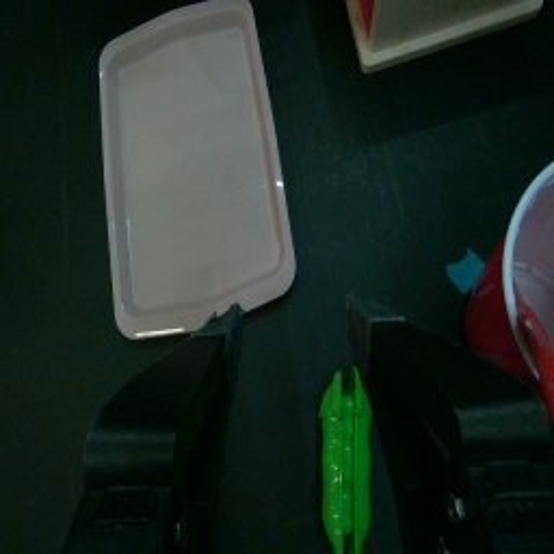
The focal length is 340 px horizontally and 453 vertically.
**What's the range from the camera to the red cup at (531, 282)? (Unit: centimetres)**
21.3 centimetres.

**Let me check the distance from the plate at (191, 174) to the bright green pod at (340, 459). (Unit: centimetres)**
~19.8 centimetres

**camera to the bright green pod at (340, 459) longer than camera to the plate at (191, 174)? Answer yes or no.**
No

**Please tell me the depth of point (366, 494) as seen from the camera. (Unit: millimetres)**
Somewhere near 205 millimetres.

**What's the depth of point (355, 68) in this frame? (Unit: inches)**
Its depth is about 11.2 inches.

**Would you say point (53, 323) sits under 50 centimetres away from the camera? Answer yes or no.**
Yes

